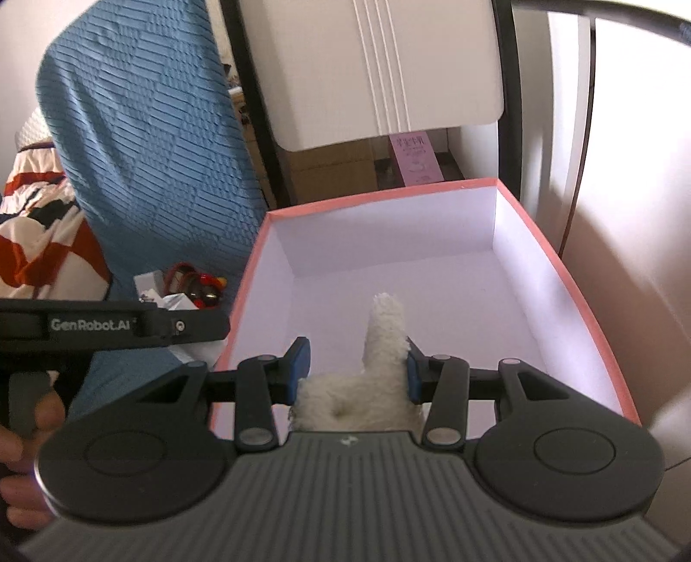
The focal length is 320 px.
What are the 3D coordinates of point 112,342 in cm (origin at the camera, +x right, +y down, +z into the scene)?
(-9.4, 3.1, 9.7)

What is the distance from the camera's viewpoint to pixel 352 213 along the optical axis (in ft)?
1.347

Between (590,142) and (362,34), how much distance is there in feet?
1.007

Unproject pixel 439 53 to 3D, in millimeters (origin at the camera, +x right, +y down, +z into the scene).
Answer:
(107, -253, 311)

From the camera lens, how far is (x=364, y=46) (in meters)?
0.310

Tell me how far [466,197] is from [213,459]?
0.409 m

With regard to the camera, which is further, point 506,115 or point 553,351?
point 506,115

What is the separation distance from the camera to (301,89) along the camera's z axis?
13.52 inches

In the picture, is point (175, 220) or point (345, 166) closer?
point (175, 220)

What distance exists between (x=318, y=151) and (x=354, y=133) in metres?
0.643

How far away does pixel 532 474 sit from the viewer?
4.0 centimetres

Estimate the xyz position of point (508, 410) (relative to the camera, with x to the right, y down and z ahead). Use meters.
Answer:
(0.038, 0.035, 0.064)

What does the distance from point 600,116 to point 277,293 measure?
459 mm

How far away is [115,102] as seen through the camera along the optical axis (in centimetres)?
33.1

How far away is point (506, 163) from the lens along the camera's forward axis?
397 millimetres

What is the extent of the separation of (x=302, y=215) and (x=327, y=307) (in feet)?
0.417

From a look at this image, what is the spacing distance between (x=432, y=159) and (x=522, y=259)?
0.977 meters

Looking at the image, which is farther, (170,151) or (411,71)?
(170,151)

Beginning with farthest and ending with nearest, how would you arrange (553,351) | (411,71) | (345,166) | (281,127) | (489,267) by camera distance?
1. (345,166)
2. (489,267)
3. (281,127)
4. (411,71)
5. (553,351)

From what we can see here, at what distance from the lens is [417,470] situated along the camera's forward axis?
0.152 ft

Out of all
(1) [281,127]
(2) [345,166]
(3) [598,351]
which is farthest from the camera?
(2) [345,166]

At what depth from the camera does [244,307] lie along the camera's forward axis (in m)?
0.297

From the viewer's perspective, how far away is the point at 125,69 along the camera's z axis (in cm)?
30.4
